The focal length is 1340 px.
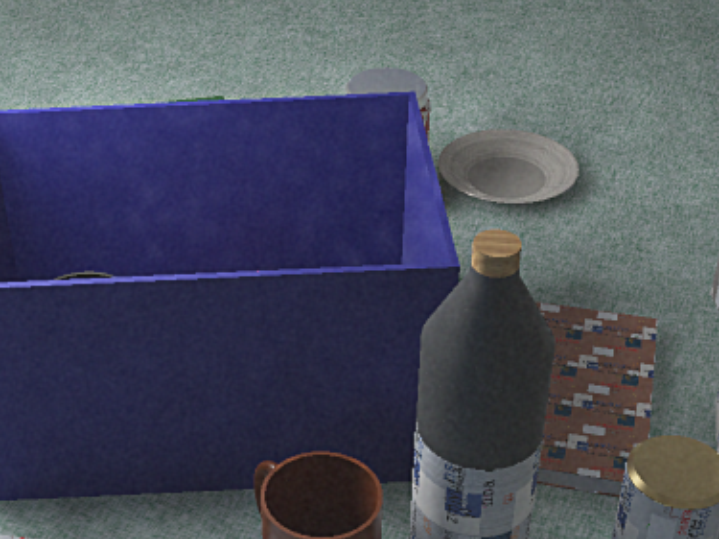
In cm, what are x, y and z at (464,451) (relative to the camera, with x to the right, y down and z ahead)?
(7.0, 12.2, 89.8)

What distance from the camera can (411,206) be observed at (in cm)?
120.2

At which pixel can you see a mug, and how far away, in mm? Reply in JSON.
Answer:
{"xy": [315, 511], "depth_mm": 1010}

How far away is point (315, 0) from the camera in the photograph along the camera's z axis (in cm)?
183.9

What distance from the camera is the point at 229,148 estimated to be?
119.8 centimetres

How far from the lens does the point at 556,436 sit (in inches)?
44.49

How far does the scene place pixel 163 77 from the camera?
1663 millimetres

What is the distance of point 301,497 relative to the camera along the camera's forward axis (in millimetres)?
998

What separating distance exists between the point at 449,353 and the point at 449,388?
0.079 ft

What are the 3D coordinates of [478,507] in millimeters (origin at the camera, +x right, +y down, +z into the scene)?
(82, 164, 927)

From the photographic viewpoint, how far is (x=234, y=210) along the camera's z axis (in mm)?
1237

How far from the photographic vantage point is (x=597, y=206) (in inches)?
56.78
